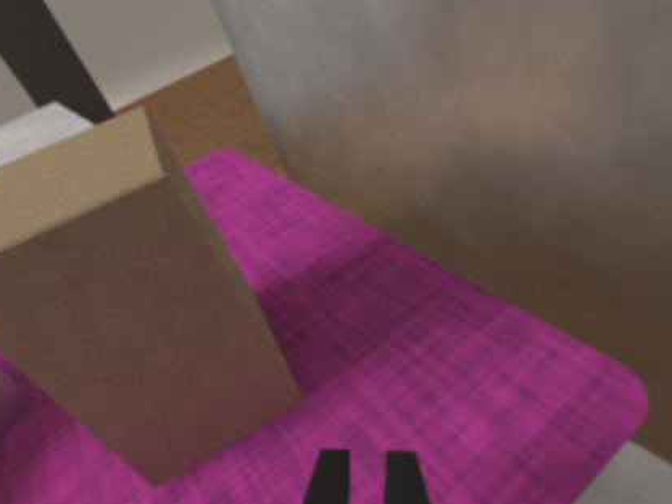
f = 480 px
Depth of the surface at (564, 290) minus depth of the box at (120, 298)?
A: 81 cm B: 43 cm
B
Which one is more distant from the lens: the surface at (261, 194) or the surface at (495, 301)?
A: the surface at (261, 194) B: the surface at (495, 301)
A
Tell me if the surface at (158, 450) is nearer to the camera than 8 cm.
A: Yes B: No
B
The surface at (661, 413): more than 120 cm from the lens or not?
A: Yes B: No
B
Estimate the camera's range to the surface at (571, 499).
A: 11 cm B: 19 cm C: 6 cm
A
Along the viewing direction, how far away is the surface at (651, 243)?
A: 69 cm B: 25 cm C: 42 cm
C
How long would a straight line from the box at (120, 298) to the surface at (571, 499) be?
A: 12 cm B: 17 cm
A
